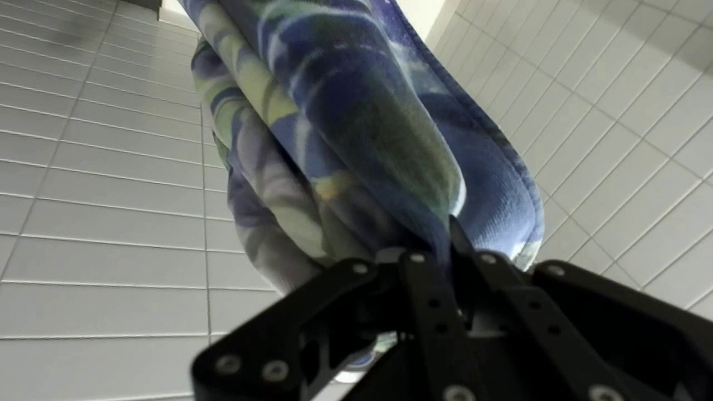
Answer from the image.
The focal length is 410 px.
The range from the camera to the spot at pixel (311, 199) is 14.8 cm.
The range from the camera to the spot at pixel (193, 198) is 72.8 cm.
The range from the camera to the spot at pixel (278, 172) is 15.2 cm.
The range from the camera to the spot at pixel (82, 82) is 84.3 cm.
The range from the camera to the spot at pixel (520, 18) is 129.2 cm.
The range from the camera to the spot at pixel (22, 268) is 50.6 cm.
